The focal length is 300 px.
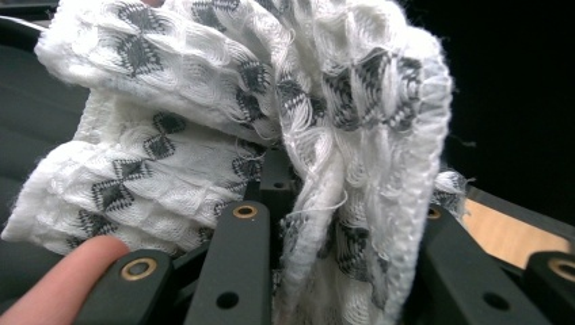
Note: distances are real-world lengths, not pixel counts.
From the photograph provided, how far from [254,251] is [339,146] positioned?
37 mm

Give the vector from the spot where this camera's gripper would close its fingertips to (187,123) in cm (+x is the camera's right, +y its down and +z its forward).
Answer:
(-4.8, -1.7, 0.1)

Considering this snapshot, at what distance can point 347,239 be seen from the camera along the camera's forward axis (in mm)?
78

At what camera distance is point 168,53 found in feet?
0.30

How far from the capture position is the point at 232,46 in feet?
0.31

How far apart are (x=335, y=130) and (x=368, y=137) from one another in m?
0.01

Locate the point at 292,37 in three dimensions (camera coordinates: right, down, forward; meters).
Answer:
(0.001, -0.038, 0.089)

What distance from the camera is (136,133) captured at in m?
0.10

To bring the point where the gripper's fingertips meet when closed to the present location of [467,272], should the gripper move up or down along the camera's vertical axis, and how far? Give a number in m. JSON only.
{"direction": "down", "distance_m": 0.019}

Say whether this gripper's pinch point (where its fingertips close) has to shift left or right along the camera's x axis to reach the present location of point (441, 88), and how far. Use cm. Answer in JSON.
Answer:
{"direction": "right", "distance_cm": 2.1}

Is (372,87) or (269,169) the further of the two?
(269,169)

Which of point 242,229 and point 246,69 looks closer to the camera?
point 242,229

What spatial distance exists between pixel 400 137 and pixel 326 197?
0.085ft

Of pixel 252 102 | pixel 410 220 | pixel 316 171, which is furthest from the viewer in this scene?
pixel 252 102

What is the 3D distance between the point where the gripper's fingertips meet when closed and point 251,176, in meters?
0.02

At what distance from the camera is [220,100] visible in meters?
0.10

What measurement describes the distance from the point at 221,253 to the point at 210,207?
4.7cm

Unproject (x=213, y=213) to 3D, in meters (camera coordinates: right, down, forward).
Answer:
(-0.026, 0.018, 0.105)

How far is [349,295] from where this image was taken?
0.08 meters

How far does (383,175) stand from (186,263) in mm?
49

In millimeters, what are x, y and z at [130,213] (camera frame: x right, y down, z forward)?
(-52, 17, 98)

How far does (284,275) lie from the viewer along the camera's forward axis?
0.08 metres

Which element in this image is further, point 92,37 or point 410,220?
point 92,37

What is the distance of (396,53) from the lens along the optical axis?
0.205ft

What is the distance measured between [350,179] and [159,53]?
0.07m

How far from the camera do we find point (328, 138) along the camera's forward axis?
0.08 metres

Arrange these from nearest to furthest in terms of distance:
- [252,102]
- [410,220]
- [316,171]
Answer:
[410,220] → [316,171] → [252,102]
